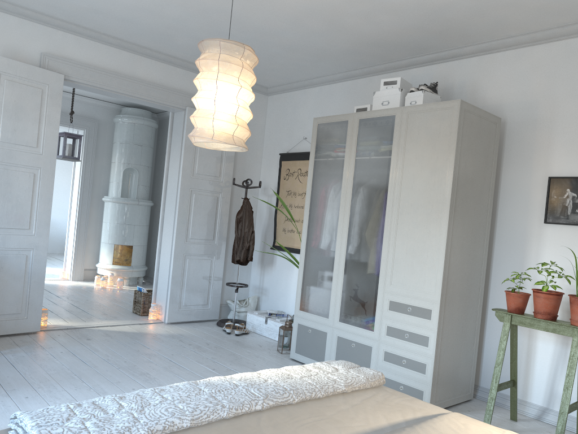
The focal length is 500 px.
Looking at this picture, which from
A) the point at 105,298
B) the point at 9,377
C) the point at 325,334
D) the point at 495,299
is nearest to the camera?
the point at 9,377

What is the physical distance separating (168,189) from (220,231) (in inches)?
29.5

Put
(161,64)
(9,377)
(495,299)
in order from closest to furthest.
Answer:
(9,377)
(495,299)
(161,64)

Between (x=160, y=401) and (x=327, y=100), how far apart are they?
4338 mm

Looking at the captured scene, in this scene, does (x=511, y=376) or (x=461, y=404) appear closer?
(x=511, y=376)

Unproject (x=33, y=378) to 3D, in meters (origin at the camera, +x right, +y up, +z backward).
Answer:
(-1.73, -1.03, -3.40)

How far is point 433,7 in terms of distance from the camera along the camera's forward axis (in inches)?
138

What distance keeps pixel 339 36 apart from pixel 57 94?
255cm

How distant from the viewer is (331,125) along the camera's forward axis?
24.3 feet

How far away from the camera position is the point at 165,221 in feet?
18.3

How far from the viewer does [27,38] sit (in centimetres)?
436

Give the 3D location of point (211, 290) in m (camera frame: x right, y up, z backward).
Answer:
(-0.89, -0.74, -5.73)

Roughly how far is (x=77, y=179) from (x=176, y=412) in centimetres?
695

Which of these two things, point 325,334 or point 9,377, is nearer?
point 9,377

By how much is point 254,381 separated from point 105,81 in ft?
12.7

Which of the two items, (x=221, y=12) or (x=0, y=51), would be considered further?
(x=0, y=51)

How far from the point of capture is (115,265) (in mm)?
7606

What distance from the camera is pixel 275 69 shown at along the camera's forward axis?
17.4 ft

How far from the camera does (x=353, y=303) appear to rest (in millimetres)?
6204

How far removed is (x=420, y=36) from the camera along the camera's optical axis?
4037 millimetres

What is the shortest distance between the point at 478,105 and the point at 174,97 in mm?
3038

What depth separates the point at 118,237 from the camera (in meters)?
7.60

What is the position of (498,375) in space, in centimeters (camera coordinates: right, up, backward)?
(136, -97, -326)
